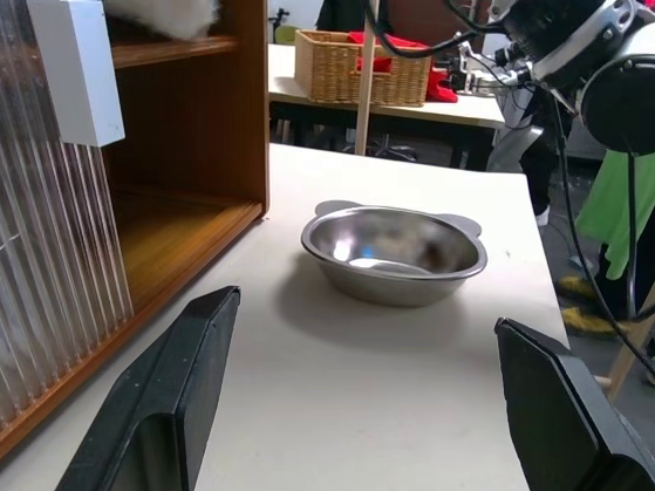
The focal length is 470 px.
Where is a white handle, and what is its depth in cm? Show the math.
Location: (77, 65)
Edges: (46, 78), (111, 61)
Span in the image = sqrt((111 - 46)**2 + (78 - 61)**2) = 67 px
Actual span ~ 2.6 cm
Distance = focal length * actual span / span in the image = 470 * 2.6 / 67 = 18.2 cm
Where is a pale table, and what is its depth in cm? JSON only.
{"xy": [364, 400], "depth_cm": 26.7}
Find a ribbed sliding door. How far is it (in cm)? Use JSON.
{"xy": [25, 270], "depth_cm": 19.7}
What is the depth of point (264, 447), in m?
0.233
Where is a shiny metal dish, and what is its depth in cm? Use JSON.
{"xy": [394, 251], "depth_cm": 40.8}
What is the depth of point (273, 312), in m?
0.336
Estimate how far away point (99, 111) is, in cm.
19.4
